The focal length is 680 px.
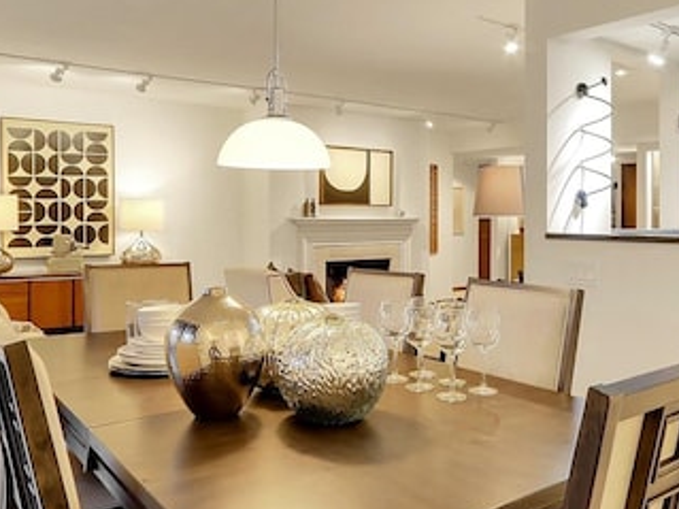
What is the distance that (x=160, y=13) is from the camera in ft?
13.1

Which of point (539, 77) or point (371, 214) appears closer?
point (539, 77)

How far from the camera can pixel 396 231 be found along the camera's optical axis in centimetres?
810

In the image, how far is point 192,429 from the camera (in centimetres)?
157

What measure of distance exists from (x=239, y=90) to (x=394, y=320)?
494 centimetres

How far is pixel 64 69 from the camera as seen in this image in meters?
5.28

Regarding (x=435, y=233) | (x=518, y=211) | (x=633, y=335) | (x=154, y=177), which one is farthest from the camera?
(x=435, y=233)

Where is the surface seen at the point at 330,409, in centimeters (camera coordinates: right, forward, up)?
(-1, 151, -33)

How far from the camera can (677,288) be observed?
2.58 metres

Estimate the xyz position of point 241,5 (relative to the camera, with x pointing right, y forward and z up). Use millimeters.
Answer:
(-539, 3769, 1399)

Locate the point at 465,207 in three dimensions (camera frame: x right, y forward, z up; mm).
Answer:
(1906, 10049, 715)

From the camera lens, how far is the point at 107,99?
6.77 meters

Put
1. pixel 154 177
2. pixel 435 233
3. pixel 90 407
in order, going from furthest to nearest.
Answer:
pixel 435 233, pixel 154 177, pixel 90 407

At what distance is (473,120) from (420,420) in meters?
7.00

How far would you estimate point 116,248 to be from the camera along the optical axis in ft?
22.6

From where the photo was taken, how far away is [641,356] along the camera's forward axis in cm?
274

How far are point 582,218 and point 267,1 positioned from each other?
6.71ft

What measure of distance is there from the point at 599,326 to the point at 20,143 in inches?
214

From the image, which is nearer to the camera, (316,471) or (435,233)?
(316,471)

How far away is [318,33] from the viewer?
14.3ft

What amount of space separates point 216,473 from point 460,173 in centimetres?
898

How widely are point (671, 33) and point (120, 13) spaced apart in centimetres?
313

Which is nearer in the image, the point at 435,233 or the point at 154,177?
the point at 154,177
